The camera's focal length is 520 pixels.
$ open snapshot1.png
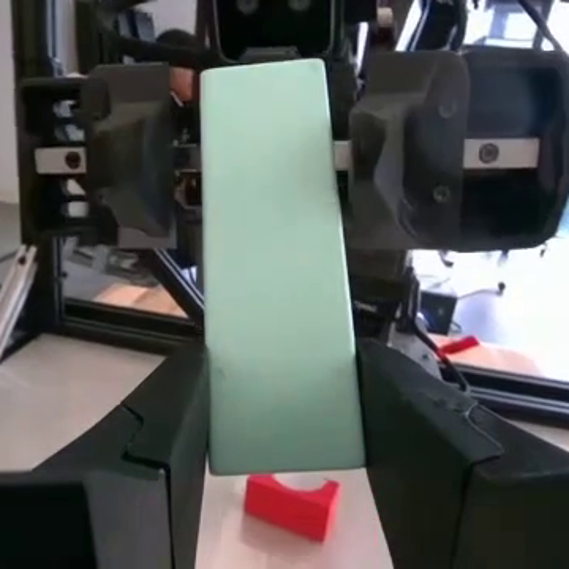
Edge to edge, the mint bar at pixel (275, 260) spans 1.2 inches.
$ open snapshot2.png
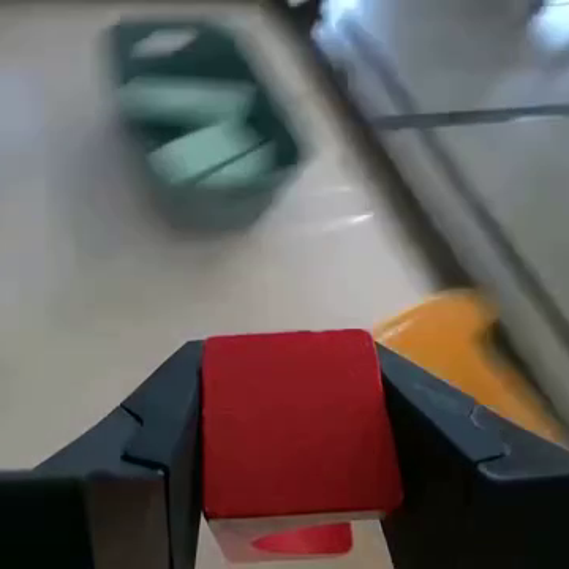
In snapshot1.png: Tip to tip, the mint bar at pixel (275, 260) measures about 3.5 inches.
